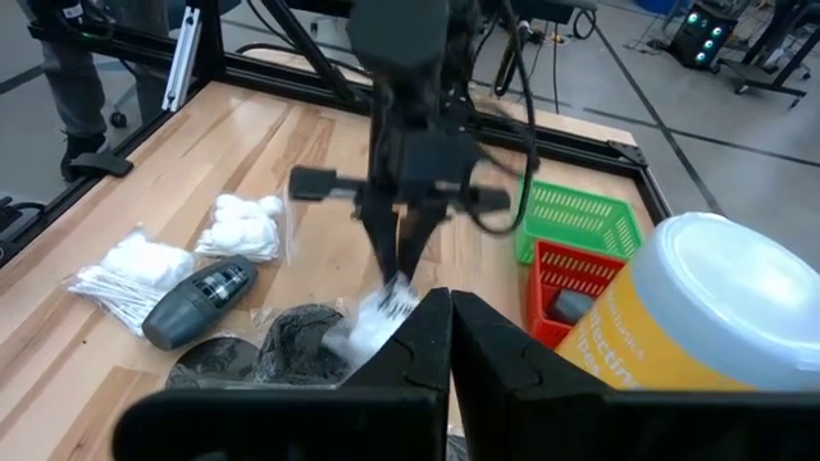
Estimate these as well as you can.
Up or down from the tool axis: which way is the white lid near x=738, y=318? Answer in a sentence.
To aim directly at the white lid near x=738, y=318, the end effector must shift, in its own frame, down.
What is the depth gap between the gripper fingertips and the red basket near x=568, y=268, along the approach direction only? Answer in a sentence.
Moving straight along its axis, the tool tip reaches the level of the red basket near x=568, y=268 after 13.0 inches.
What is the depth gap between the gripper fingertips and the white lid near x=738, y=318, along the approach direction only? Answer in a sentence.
Moving straight along its axis, the tool tip reaches the level of the white lid near x=738, y=318 after 3.2 inches.
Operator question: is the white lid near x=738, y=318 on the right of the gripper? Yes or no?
Yes.
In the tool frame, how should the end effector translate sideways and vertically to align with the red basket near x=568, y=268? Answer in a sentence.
The alignment correction needed for the red basket near x=568, y=268 in gripper coordinates is 6.5 inches right and 5.8 inches down.
